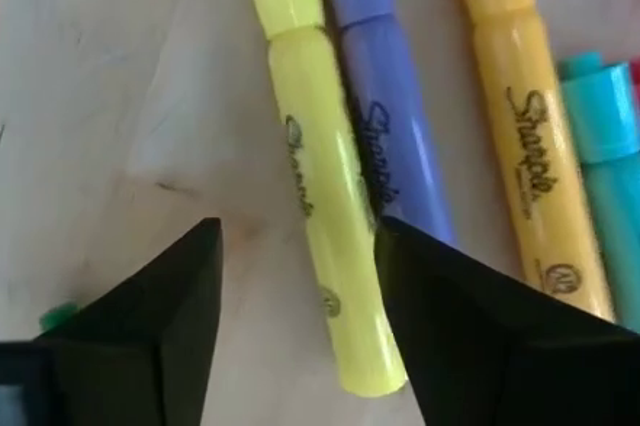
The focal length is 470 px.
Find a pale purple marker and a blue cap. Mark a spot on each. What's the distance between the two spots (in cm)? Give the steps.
Pale purple marker: at (396, 138), depth ≈ 11.9 cm
Blue cap: at (600, 97), depth ≈ 12.1 cm
Gap in the image plane ≈ 5.4 cm
Depth gap = 12.1 - 11.9 = 0.2 cm
Straight-line distance = √(gap in the image plane² + depth gap²) = √(5.4² + 0.2²) = 5.4 cm
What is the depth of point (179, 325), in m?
0.07
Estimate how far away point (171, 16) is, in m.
0.13
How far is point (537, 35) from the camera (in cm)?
11.9
